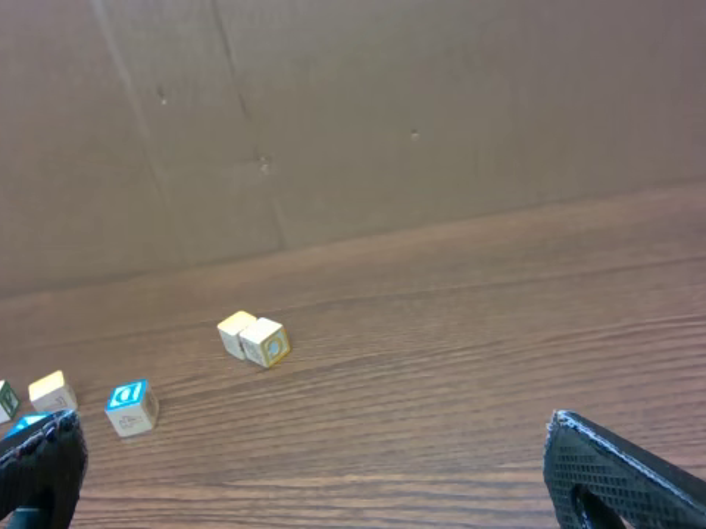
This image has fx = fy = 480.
Could you work out the distance between the spot at column 278, row 165 and the spot at column 350, row 487 in cm? Digits only. Answer: 41.3
Give the 3D distance separating the spot at column 396, row 188 and the spot at column 547, row 321. (Unit: cm) Digits only. Answer: 26.7
Estimate depth: the spot at column 396, row 188. (Unit: cm) Digits only. Answer: 60.2
